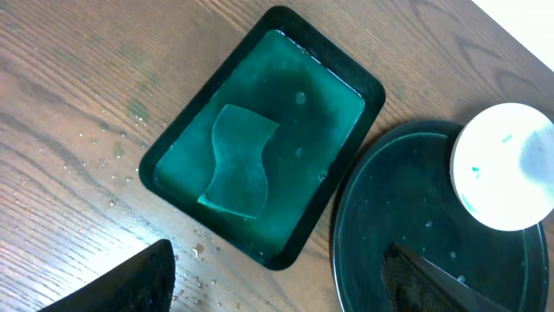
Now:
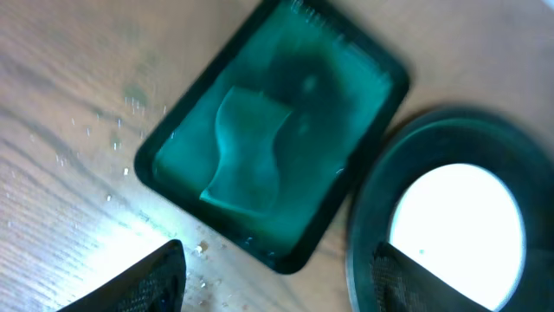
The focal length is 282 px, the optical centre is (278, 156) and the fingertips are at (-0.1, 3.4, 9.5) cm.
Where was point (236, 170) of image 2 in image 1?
[230, 176]
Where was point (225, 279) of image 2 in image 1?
[219, 279]
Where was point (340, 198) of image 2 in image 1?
[324, 203]
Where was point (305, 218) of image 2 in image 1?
[293, 221]
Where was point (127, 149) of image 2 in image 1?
[130, 159]
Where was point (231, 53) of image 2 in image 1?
[226, 74]
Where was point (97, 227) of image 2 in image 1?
[100, 232]
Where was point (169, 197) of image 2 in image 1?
[169, 200]
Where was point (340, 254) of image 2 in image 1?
[325, 254]
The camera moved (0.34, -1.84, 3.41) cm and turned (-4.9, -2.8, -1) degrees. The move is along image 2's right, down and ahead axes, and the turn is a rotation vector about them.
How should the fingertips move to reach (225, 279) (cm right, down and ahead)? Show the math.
In image 1: (219, 279)
Lens distortion: small
Without the rotation = (219, 279) rotated by (4.9, 2.8, 1) degrees = (233, 249)
Disparity in y = 249 - 279 = -30 px
Pixels from centre = 249 - 156 = 93 px
Depth = (focal length × move down - pixels from centre × move ahead) / disparity = (282 × (-1.84) - 93 × 3.41) / (-30) = (-518.88 - 317.13) / (-30) = -836.01 / (-30) = 27.9 cm
Right of the camera = (x - centre x) × depth / focal length = (225 - 278) × 27.9 / 282 = -5.2 cm
Down from the camera = (y - centre y) × depth / focal length = (279 - 156) × 27.9 / 282 = 12.2 cm
From the fingertips = (right, down, depth) - fingertips = (-5.2, 12.2, 27.9) - (-0.1, 3.4, 9.5) = (-5.1, 8.8, 18.4) cm
Between the fingers? no
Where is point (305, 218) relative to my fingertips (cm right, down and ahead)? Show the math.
In image 1: (293, 221)
Lens distortion: small
Without the rotation = (293, 221) rotated by (4.9, 2.8, 1) degrees = (306, 197)
Disparity in y = 197 - 218 = -21 px
Pixels from centre = 197 - 156 = 41 px
Depth = (focal length × move down - pixels from centre × move ahead) / disparity = (282 × (-1.84) - 41 × 3.41) / (-21) = (-518.88 - 139.81) / (-21) = -658.69 / (-21) = 31.4 cm
Right of the camera = (x - centre x) × depth / focal length = (305 - 278) × 31.4 / 282 = 3.0 cm
Down from the camera = (y - centre y) × depth / focal length = (218 - 156) × 31.4 / 282 = 6.9 cm
From the fingertips = (right, down, depth) - fingertips = (3.0, 6.9, 31.4) - (-0.1, 3.4, 9.5) = (3.1, 3.5, 21.9) cm
Between the fingers? no
